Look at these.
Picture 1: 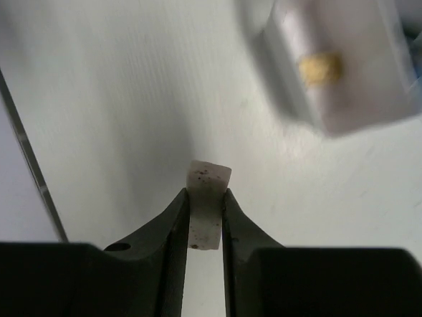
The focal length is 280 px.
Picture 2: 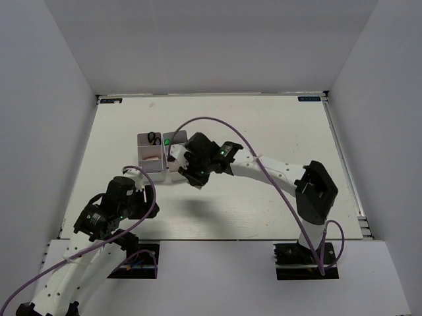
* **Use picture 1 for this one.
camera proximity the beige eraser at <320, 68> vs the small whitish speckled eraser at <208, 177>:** the small whitish speckled eraser
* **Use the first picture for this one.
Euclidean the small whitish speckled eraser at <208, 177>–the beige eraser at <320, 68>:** 0.147 m
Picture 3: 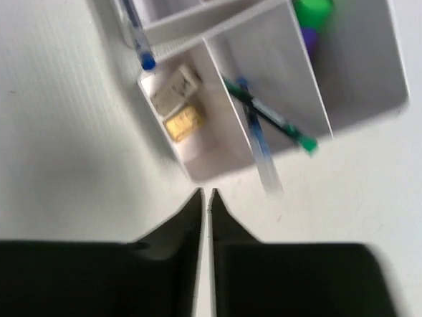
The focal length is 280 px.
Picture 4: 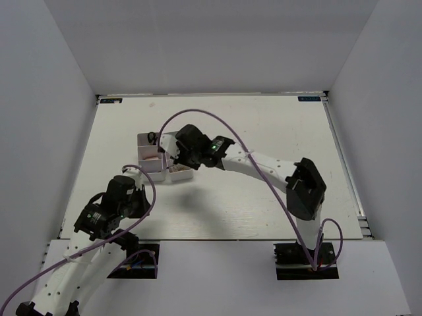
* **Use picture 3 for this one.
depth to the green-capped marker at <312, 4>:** 0.187 m
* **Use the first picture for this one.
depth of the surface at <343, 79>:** 0.226 m
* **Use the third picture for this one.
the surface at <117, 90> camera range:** 0.256 m
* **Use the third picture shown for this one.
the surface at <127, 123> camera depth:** 0.263 m
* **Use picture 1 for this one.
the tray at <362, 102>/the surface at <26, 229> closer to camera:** the tray at <362, 102>
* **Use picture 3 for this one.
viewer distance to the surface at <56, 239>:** 0.264 m
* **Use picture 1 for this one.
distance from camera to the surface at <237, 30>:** 0.226 m
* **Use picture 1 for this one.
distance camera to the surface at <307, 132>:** 0.241 m
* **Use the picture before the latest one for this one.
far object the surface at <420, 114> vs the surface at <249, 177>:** the surface at <420, 114>
